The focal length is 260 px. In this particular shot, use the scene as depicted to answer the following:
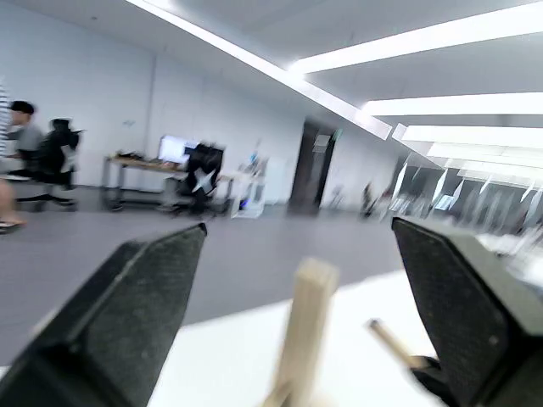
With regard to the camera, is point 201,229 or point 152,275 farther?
point 201,229

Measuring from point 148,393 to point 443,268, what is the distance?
0.082m

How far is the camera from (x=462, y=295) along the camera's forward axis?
60mm

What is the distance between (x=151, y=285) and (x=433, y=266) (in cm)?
7.6

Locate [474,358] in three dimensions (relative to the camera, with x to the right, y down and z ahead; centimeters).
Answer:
(4.3, 3.1, 5.6)

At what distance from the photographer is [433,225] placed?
7.9 cm

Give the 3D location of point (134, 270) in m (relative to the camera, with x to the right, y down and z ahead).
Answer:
(-0.034, 0.012, 0.060)

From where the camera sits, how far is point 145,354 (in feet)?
0.208

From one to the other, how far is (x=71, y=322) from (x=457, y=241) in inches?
3.48

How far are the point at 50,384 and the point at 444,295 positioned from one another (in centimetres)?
8.7

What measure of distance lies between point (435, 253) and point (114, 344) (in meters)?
0.081

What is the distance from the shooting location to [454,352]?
6.4cm

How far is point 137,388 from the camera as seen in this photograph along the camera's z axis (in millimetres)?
61

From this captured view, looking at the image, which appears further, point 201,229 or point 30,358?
point 201,229

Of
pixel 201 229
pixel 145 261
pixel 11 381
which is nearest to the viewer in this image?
pixel 11 381

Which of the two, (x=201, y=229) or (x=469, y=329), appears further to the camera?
(x=201, y=229)

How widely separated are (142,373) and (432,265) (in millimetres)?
80

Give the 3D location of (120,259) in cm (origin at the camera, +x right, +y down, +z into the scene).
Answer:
(-3.8, 1.0, 6.2)

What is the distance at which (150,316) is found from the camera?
0.065m

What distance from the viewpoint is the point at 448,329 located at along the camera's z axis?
0.215 feet

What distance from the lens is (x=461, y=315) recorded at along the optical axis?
6.0 cm

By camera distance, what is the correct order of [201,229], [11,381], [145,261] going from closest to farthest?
1. [11,381]
2. [145,261]
3. [201,229]

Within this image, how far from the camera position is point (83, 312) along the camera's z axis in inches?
2.00
